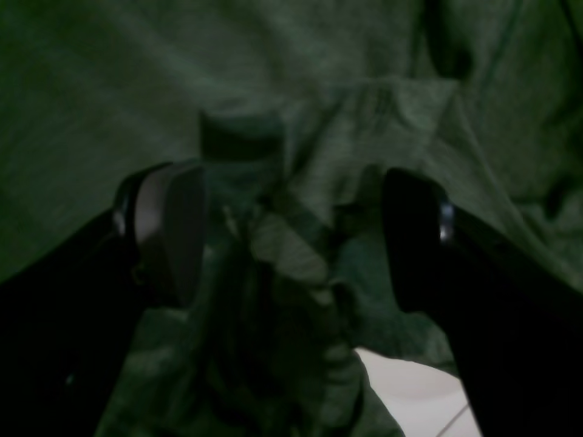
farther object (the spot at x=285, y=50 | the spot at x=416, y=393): The spot at x=416, y=393
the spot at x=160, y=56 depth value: 130 millimetres
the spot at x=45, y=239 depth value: 138 millimetres
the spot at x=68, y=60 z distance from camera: 131 millimetres
